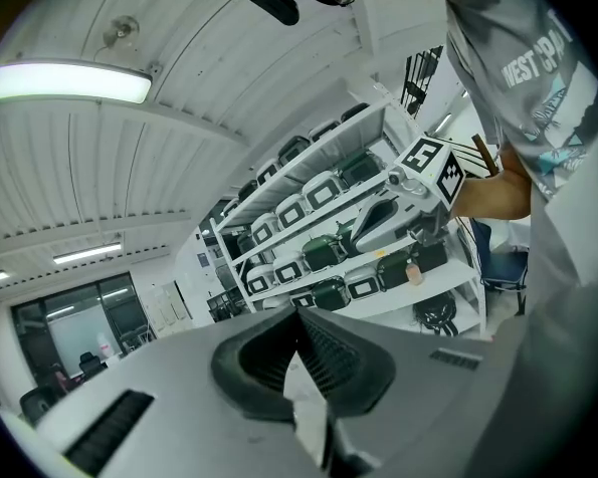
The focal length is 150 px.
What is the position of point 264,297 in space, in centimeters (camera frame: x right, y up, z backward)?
(-32.1, -55.7, -136.7)

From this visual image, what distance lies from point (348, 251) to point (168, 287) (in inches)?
158.42

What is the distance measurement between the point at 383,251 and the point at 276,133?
173.7cm

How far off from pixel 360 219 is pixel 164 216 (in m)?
3.160

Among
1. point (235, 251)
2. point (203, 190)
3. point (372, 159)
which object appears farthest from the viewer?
point (235, 251)

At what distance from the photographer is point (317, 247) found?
3.713ft

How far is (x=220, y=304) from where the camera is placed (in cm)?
397.6

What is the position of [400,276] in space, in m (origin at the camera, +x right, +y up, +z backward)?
(0.785, -0.294, -1.042)

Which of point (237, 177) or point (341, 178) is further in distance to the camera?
point (237, 177)

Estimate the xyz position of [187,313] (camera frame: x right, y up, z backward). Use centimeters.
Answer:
(-268.1, -182.6, -297.2)

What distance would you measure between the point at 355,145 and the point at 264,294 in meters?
1.598

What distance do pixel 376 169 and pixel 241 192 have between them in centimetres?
124.9

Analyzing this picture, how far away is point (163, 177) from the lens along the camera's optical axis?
1.534m

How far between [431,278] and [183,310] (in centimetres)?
447.3

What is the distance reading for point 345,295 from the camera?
1.196 metres

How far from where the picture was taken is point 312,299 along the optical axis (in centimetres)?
142.8

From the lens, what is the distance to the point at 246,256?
135.8 cm

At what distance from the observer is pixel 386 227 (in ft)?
0.638

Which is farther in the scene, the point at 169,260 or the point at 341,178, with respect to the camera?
the point at 169,260

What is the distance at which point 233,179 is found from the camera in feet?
6.925

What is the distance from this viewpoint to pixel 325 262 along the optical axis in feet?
3.736

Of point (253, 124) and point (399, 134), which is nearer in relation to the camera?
point (399, 134)

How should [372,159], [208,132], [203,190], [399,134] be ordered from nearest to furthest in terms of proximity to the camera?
[372,159], [399,134], [208,132], [203,190]
